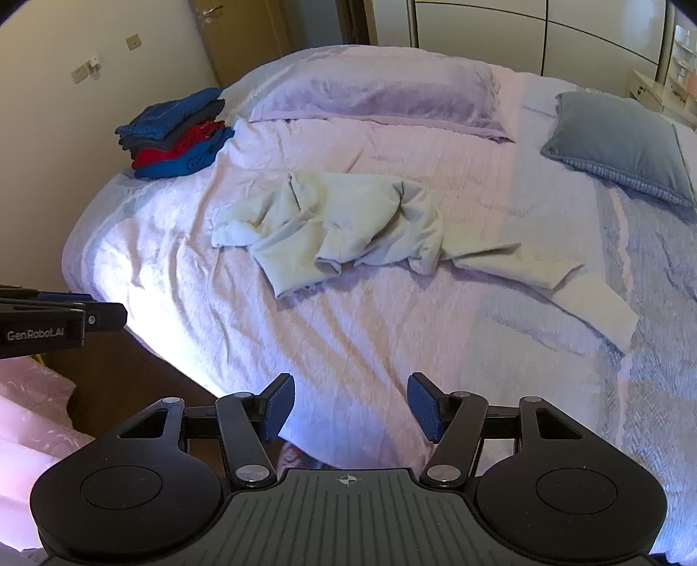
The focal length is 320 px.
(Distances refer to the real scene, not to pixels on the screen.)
line length the spot at pixel column 497, row 73 to the spot at pixel column 549, row 253: 0.909m
measured depth of the spot at pixel column 369, row 93: 0.746m
depth order the spot at pixel column 314, row 304 vs the spot at pixel column 545, row 191 - farther: the spot at pixel column 545, row 191
depth to the spot at pixel column 497, row 73: 0.864m
